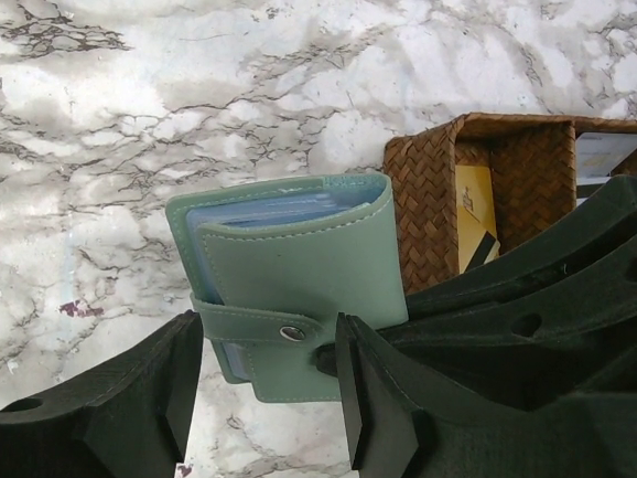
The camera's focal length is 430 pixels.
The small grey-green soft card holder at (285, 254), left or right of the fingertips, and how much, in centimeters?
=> 0.6 cm right
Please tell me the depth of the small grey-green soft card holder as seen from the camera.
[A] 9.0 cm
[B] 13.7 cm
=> B
